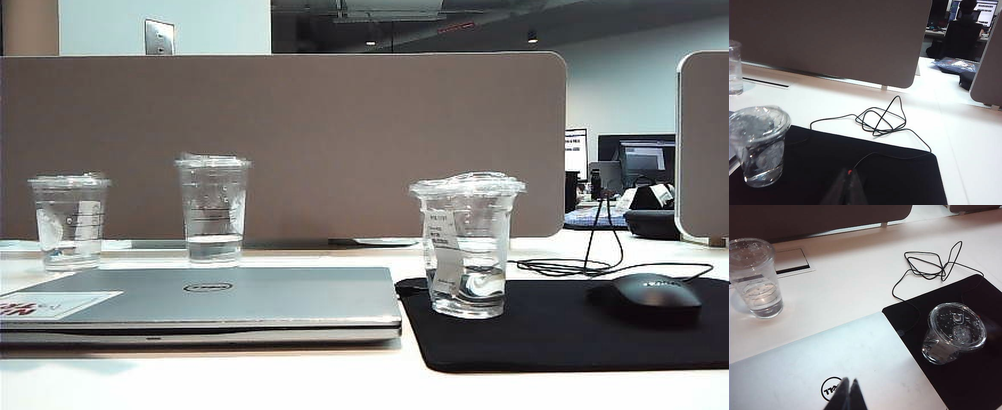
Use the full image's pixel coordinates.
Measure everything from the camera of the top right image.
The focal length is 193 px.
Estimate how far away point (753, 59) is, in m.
0.803
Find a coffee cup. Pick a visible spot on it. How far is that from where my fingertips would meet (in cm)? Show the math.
Where the fingertips would meet: pixel (849, 177), depth: about 9.6 cm
Coffee cup: pixel (759, 145), depth: about 26.2 cm
Forward = object depth - fingertip depth = 26.2 - 9.6 = 16.6 cm
Right of the fingertips: about -13.8 cm
Down from the fingertips: about 2.1 cm
Distance = sqrt(forward^2 + right^2 + down^2) = sqrt(16.6^2 + (-13.8)^2 + 2.1^2) = 21.7 cm
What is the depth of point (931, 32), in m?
3.627
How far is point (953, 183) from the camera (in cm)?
37.0
